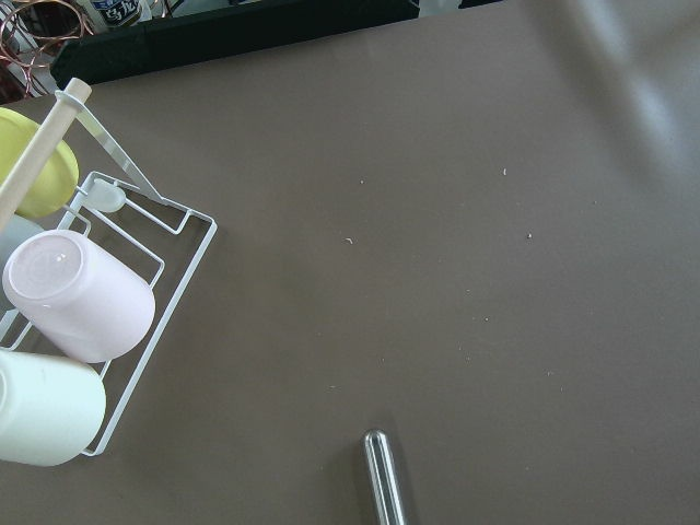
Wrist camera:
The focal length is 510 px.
Q1. Estimate depth: the steel rod at x=384, y=482. Tell me briefly.
A1. Roughly 0.423 m.

Q2. camera to the surface at x=373, y=223 distance pls
Tell me briefly.
A2. Close to 0.503 m.

Q3. From where this photo was taken, how far away is the surface at x=63, y=480? Tell me briefly.
A3. 0.429 m.

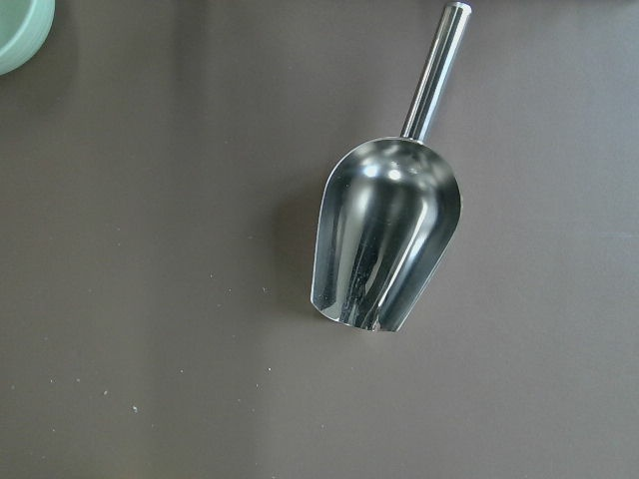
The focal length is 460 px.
Q4. Estimate depth: the metal scoop at x=384, y=235. Tell me briefly.
A4. Roughly 0.339 m.

Q5. camera to the surface at x=113, y=418 distance pls
Tell me briefly.
A5. Close to 0.369 m.

Q6. From where this photo was taken, how far away is the surface at x=93, y=25? Tell me briefly.
A6. 0.365 m.

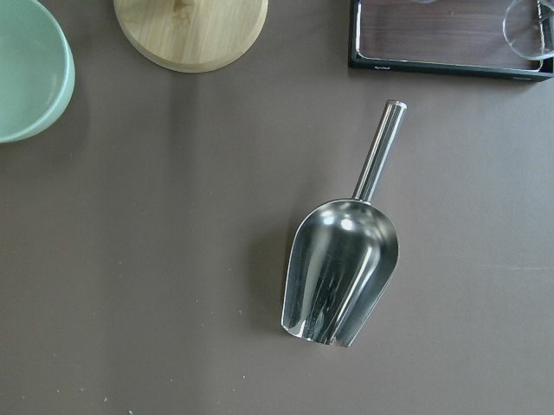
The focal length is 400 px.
Q7. Estimate depth: the shiny metal scoop at x=338, y=267. Tell me briefly.
A7. Roughly 0.376 m.

Q8. camera to the pale green bowl at x=26, y=70 distance pls
Tell me briefly.
A8. Close to 0.374 m.

Q9. From where this photo was taken, how far away is the surface at x=442, y=239? Tell me briefly.
A9. 0.405 m.

